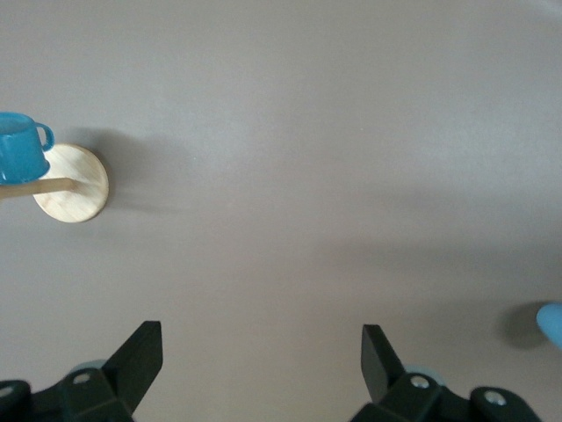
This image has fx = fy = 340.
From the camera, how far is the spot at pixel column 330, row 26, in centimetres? ~51.0cm
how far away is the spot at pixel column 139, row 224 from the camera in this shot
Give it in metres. ~0.576m
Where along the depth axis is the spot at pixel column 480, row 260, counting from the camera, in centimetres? ~55.2cm
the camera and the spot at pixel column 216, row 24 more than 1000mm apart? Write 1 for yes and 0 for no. 0
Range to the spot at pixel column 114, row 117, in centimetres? ~55.0cm
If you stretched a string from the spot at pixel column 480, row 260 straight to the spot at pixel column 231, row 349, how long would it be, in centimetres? ~44.9cm
